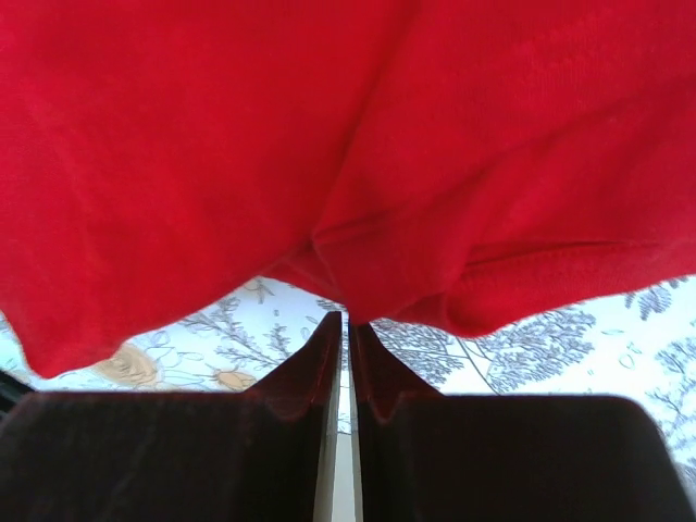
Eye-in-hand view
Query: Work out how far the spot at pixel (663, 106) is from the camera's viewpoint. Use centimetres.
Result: Estimated at 10.0cm.
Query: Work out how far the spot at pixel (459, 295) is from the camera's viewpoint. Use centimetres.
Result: Estimated at 12.6cm.
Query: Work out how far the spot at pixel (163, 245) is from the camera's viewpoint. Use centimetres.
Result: Estimated at 13.1cm.
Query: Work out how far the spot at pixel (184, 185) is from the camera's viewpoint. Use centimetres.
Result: Estimated at 12.1cm.
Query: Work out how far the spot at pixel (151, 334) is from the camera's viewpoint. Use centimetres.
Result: Estimated at 18.3cm.
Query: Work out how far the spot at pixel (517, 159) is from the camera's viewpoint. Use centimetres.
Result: Estimated at 10.4cm.
